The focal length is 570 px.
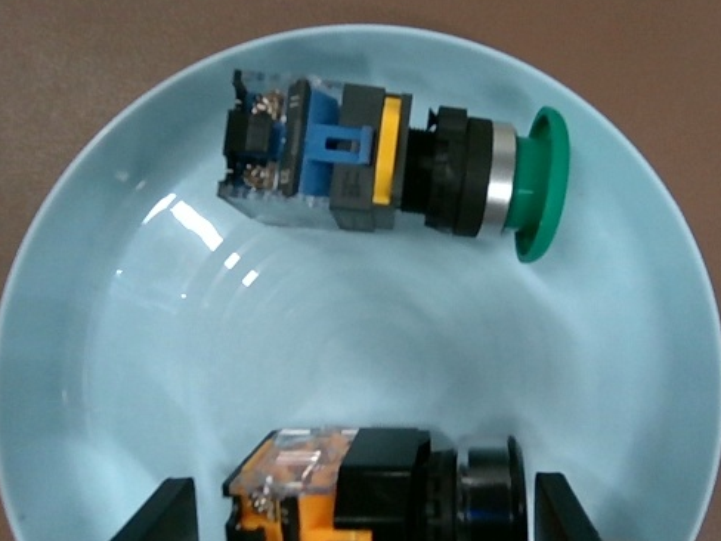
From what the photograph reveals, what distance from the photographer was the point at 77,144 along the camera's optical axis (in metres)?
0.168

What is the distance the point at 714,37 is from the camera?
159 mm

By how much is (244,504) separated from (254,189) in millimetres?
69

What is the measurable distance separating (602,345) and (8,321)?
15.6 cm

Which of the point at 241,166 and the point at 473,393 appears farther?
the point at 473,393

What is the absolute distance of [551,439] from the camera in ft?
0.519

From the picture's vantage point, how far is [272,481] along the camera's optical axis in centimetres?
12.6

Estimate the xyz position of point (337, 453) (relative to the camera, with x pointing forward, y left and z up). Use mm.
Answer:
(136, 5, -43)

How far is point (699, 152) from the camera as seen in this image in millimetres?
159

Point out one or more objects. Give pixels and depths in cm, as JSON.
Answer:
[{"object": "orange switch", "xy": [371, 516], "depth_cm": 12.1}]

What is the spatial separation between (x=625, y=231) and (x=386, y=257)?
0.066m

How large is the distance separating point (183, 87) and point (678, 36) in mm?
139

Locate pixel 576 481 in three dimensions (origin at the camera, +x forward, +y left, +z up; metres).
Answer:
(0.158, -0.061, -0.060)

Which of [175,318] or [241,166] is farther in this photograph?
[175,318]

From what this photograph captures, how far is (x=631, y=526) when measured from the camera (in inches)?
5.94

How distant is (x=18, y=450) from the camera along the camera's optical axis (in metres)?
0.150

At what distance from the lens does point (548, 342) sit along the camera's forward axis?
6.24 inches

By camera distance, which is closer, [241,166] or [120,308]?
[241,166]
